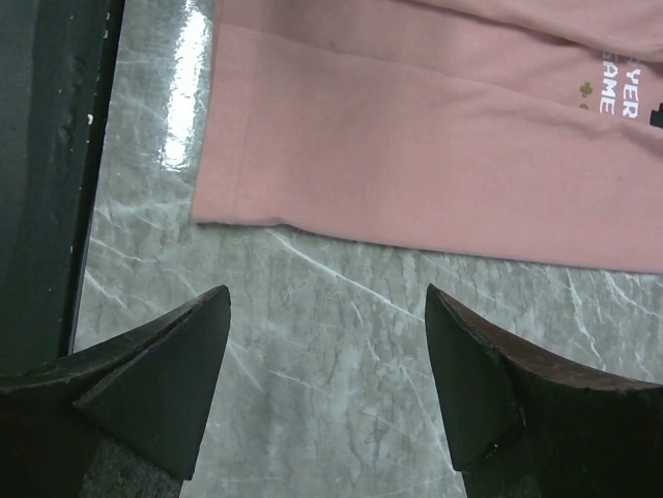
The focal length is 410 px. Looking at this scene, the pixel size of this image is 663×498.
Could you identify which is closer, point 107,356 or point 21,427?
point 21,427

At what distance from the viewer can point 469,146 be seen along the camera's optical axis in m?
0.293

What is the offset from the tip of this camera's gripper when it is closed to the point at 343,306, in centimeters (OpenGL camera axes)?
(0.8, -2.2, -12.8)

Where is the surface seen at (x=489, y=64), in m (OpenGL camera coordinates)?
(0.109, 0.133, -0.295)

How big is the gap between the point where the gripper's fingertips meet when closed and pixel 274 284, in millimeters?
125

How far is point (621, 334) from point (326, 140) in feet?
0.912

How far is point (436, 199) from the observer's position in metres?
0.288

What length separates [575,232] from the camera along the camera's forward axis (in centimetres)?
31.1

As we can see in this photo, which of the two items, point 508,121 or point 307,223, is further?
point 508,121

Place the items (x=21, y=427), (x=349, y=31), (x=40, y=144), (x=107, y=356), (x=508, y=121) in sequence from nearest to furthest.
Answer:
(x=21, y=427)
(x=107, y=356)
(x=40, y=144)
(x=349, y=31)
(x=508, y=121)

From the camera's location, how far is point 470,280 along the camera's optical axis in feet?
0.971

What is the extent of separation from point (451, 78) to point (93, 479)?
29.7cm

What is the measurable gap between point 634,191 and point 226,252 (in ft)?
1.041

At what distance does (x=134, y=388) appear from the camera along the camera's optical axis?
82mm

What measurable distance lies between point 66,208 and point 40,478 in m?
0.224

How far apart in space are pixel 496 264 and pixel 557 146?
0.102 meters

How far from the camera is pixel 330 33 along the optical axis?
272 mm

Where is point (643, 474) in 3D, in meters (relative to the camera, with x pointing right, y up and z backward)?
(0.035, -0.026, -0.046)

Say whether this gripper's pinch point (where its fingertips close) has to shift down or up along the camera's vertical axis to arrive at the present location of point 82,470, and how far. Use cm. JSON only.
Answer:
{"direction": "down", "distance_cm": 2.0}

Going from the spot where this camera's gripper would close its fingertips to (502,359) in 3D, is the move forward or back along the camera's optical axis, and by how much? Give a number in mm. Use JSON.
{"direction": "back", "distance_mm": 67}

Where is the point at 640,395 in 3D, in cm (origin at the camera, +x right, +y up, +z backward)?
(3.1, -1.6, -4.2)

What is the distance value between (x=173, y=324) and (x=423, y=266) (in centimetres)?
21.0

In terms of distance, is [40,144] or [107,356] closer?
[107,356]

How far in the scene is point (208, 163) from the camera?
0.253m

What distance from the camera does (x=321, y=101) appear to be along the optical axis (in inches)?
10.61

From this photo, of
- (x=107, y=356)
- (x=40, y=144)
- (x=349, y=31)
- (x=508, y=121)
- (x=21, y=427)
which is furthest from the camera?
(x=508, y=121)

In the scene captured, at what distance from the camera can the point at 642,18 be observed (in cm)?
31.8
